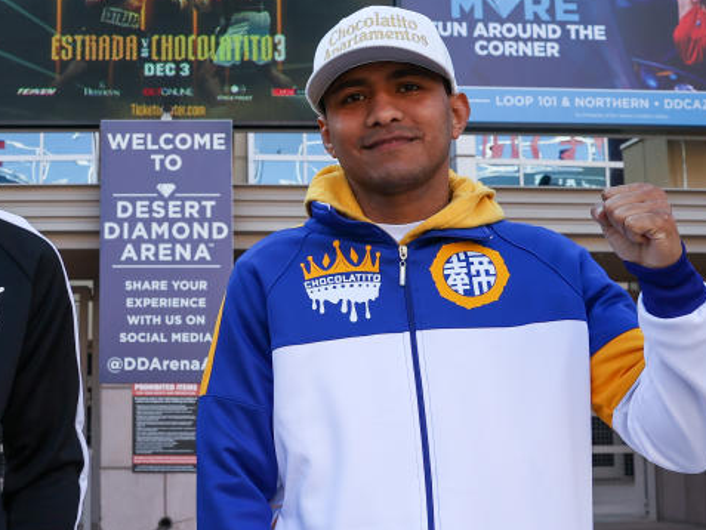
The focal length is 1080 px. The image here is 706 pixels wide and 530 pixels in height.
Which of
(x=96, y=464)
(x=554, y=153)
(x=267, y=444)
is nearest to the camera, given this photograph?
(x=267, y=444)

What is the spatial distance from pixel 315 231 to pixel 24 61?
11.2 meters

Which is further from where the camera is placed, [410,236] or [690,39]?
[690,39]

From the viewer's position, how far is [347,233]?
221cm

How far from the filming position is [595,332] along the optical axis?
2.24m

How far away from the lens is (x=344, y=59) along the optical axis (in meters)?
2.14

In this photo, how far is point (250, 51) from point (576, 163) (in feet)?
21.1

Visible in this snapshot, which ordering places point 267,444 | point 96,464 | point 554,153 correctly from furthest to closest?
point 554,153
point 96,464
point 267,444

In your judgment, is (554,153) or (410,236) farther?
(554,153)

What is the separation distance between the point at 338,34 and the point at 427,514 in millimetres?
963

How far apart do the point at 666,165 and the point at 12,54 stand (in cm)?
900

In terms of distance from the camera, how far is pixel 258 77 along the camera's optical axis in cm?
1292

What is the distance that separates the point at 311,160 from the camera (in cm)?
1664

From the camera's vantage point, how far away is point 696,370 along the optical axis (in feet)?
6.73

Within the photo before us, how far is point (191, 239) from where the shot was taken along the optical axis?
38.4ft

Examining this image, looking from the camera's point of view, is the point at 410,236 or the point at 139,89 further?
the point at 139,89

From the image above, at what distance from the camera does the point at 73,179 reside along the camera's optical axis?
51.7 ft

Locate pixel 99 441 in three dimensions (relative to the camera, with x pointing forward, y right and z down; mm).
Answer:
(11338, -2702, 1892)

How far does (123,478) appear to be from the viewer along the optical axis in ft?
37.2

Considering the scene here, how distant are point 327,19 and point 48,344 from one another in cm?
1137

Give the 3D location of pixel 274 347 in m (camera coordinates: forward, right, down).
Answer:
(2.10, -0.15, 0.16)

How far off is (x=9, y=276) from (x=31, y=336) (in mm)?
141

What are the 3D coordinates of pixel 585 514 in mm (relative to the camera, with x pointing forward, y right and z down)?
(2183, 433, 475)
